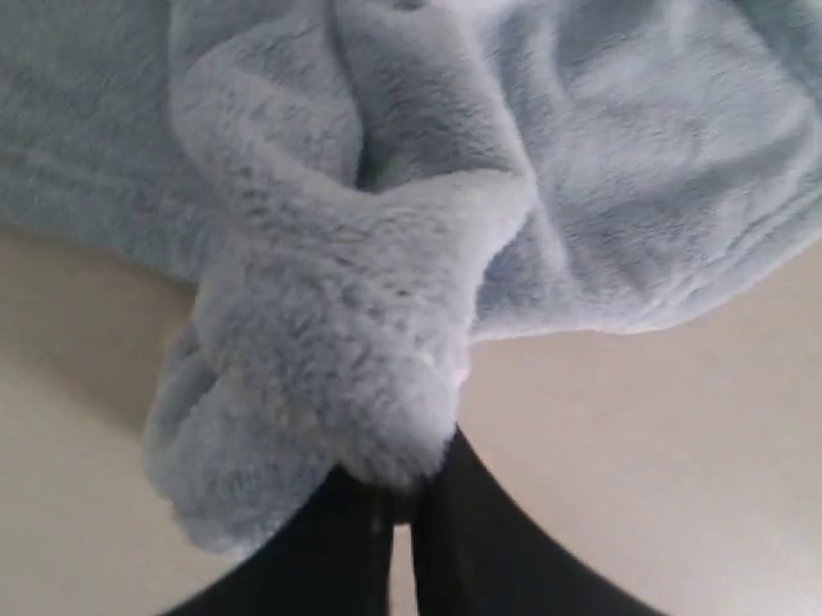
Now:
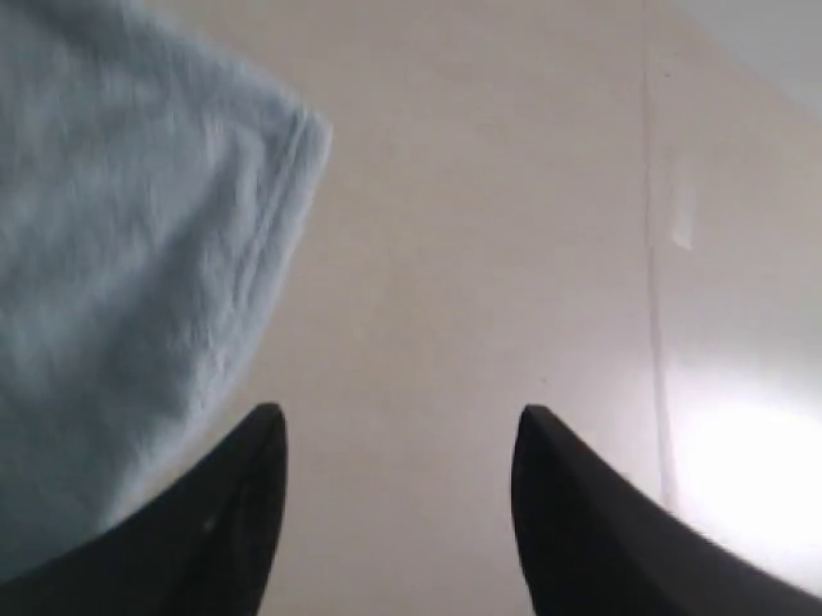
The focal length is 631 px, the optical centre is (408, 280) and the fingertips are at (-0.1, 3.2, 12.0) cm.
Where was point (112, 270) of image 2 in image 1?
[653, 154]
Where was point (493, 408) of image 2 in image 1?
out of view
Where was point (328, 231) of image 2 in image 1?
out of view
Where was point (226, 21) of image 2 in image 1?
out of view
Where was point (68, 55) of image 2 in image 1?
out of view
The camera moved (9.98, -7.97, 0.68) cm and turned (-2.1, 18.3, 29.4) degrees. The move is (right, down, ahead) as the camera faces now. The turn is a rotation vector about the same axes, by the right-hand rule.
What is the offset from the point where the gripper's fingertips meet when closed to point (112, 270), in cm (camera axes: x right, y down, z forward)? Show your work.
In image 1: (653, 154)
Lens distortion: small
Corrected for the turn = (653, 154) rotated by (2.1, -18.3, -29.4) degrees = (356, 87)
Parallax in x = 356 - 112 = 244 px
Pixels from centre = 356 - 408 = -52 px
Depth = (focal length * move right - pixels from centre * move ahead) / parallax = (631 * 9.98 - (-52) * 0.68) / 244 = (6297.38 - (-35.36)) / 244 = 6332.74 / 244 = 26.0 cm
Right of the camera = (x - centre x) * depth / focal length = (112 - 408) * 26.0 / 631 = -12.2 cm
Down from the camera = (y - centre y) * depth / focal length = (270 - 280) * 26.0 / 631 = -0.4 cm
From the fingertips = (right, down, depth) - fingertips = (-12.2, -0.4, 26.0) - (-0.1, 3.2, 12.0) = (-12.1, -3.6, 14.0) cm
Between the fingers? no
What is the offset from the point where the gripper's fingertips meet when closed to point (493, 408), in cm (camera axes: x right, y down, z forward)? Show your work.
In image 1: out of view, so can't triangulate
Depth by eye ≈ 35.8 cm
Right of the camera = (x - centre x) * depth / focal length = (493 - 408) * 35.8 / 631 = 4.8 cm
Down from the camera = (y - centre y) * depth / focal length = (408 - 280) * 35.8 / 631 = 7.3 cm
From the fingertips = (right, down, depth) - fingertips = (4.8, 7.3, 35.8) - (-0.1, 3.2, 12.0) = (4.9, 4.1, 23.8) cm
Between the fingers? no
